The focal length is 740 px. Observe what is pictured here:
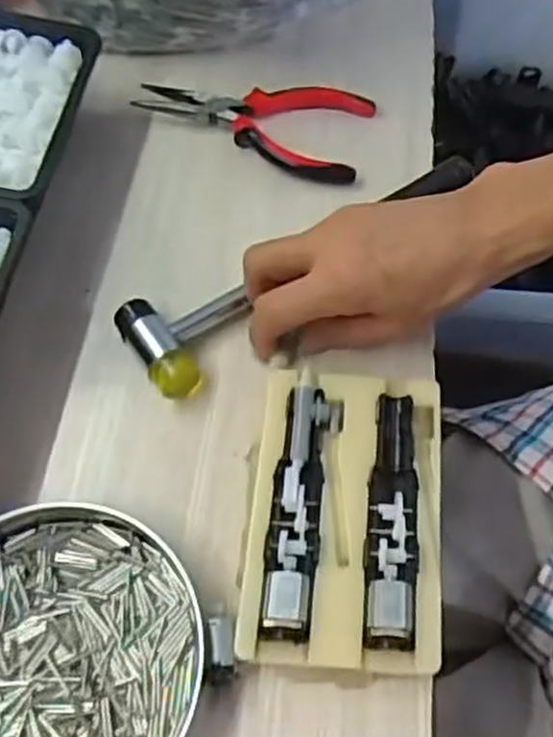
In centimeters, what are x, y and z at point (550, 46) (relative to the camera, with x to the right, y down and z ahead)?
(27.6, -32.4, 69.4)

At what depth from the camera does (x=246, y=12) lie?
469 mm

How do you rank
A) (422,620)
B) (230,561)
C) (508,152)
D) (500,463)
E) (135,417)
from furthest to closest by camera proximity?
(508,152)
(500,463)
(135,417)
(230,561)
(422,620)

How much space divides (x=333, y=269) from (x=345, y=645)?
17.1cm

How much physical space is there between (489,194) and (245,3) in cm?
21.6

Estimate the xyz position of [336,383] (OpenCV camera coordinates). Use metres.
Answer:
(0.032, 0.007, 0.386)

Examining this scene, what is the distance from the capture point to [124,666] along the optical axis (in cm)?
34.7

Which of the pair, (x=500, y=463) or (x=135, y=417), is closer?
(x=135, y=417)

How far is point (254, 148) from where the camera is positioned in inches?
18.77

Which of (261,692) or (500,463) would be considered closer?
(261,692)

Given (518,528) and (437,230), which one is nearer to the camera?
(437,230)

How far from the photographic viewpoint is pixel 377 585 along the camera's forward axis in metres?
0.33

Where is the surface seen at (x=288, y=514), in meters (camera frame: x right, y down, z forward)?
(0.007, 0.068, 0.356)

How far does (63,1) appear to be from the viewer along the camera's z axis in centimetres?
50.8

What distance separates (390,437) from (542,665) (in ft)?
0.61

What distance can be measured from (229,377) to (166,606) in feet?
0.40

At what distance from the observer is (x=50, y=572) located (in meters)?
0.36

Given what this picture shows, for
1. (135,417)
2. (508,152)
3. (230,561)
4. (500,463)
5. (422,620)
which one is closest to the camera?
(422,620)

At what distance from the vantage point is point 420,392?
0.38m

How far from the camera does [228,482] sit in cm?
38.9

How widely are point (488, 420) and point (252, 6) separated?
312 millimetres

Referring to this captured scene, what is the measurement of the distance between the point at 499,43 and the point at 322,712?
0.63 meters

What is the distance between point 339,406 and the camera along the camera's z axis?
0.38m
